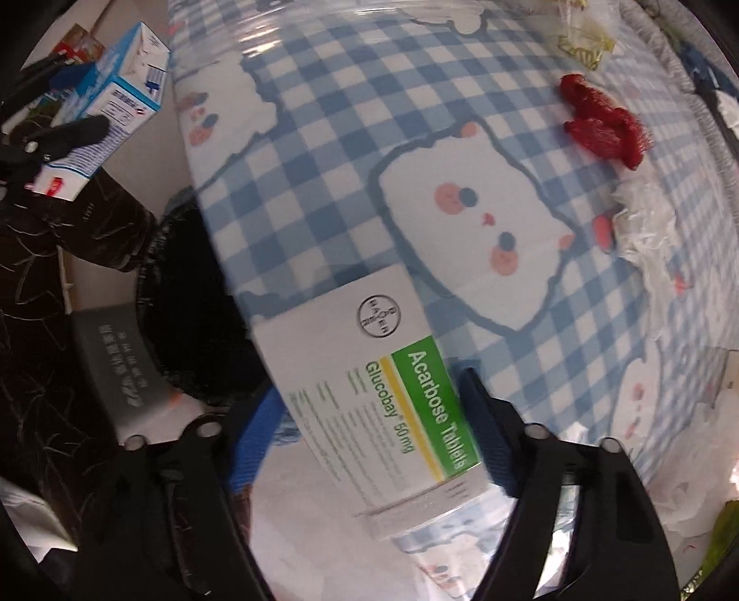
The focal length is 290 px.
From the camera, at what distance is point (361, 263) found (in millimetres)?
120

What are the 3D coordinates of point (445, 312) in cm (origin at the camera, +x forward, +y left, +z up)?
(12.2, -3.0, -0.5)

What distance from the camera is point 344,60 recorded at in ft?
0.381

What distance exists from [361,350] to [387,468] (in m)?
0.049

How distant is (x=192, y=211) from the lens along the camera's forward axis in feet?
1.041

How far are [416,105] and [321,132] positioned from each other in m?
0.050

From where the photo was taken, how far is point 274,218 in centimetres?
11.8

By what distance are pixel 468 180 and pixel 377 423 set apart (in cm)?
11.3

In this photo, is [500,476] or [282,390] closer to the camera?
[500,476]

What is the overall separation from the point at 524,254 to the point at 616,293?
0.075 meters

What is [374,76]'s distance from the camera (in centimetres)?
11.7

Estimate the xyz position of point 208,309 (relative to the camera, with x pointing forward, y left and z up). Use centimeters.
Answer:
(43.8, 29.6, -1.5)

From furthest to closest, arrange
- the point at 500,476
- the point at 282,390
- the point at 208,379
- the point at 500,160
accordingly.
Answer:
the point at 208,379 → the point at 500,160 → the point at 282,390 → the point at 500,476

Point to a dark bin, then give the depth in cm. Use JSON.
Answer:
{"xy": [194, 296], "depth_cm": 43.0}

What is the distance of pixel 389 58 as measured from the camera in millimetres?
117

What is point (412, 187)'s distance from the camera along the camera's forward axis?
0.120 meters

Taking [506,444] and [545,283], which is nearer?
[506,444]

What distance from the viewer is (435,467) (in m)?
0.100
